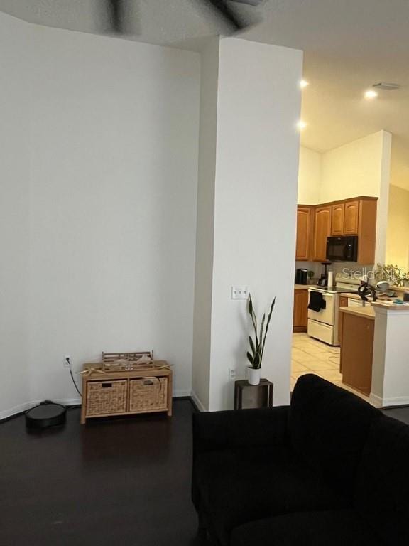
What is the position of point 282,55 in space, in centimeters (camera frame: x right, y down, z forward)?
(67, -185, 341)

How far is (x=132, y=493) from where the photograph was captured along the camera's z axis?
2371 millimetres

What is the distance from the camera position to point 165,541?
1.98 metres

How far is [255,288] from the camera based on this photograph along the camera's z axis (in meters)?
3.43

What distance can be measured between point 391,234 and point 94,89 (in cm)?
675

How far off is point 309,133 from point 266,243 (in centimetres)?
411

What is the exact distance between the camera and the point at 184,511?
2221 mm

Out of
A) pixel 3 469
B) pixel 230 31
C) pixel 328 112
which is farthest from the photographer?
pixel 328 112

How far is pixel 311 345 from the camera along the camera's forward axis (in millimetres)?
6469

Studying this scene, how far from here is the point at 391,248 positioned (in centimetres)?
820

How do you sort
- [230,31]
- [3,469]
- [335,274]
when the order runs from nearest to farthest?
[3,469] → [230,31] → [335,274]

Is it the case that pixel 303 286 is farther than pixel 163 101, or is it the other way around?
pixel 303 286

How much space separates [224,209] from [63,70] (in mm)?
1872

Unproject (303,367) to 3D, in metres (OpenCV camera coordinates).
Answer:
(1.28, 1.22, 5.18)

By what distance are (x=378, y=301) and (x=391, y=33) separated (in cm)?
238

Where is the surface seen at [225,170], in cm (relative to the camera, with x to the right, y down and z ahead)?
(17, -84, 329)

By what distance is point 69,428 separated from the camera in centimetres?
323

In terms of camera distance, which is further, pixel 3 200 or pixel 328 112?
pixel 328 112

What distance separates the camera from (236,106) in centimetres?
330

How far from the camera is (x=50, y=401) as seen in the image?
361 cm

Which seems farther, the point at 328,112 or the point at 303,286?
the point at 303,286

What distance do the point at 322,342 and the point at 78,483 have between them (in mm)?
5056

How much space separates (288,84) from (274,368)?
246 centimetres
